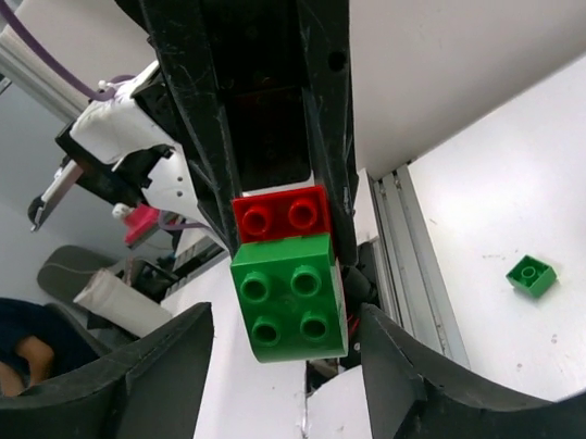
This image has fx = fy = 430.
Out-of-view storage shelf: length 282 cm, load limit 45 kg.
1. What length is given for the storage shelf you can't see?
The storage shelf's length is given as 282 cm.
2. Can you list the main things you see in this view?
I can see toy building bricks, black gripper fingers, a white tabletop, and parts of a robot arm with a purple cable.
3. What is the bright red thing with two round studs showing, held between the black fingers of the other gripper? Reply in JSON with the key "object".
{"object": "toy building brick"}
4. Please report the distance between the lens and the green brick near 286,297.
~13.7 cm
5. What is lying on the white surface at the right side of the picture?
A small green toy building brick is lying there.
